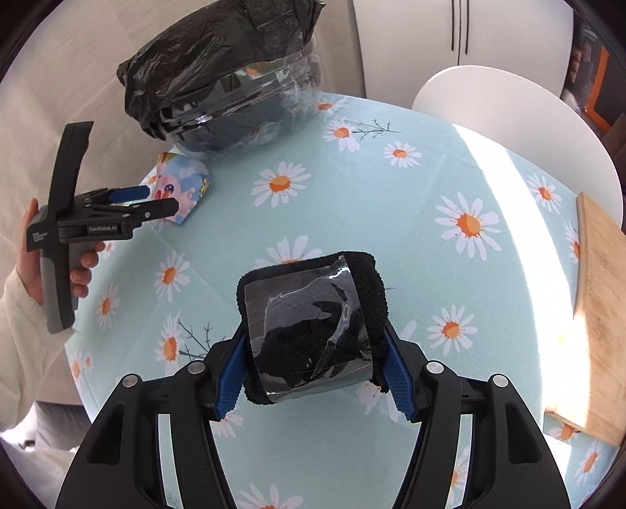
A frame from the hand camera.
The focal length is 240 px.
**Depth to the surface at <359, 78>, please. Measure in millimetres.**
1023 millimetres

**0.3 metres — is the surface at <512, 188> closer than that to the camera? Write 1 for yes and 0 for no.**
1

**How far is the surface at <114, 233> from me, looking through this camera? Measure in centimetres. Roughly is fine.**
15 centimetres

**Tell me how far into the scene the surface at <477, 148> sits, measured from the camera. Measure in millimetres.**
204 millimetres

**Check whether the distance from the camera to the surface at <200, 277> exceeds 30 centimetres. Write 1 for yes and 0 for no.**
0

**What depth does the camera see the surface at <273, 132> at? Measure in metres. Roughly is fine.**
0.25 metres

